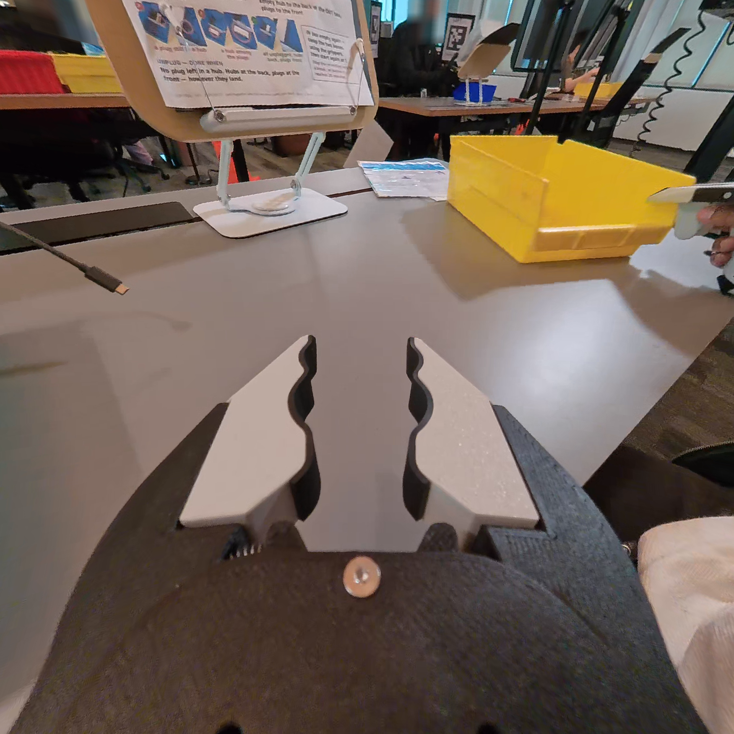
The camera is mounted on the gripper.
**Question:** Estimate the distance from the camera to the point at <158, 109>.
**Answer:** 0.318 metres

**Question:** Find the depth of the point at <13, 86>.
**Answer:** 1.083 metres

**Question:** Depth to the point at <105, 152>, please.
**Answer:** 1.688 metres

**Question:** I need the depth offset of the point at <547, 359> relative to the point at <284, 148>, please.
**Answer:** -3.586 metres

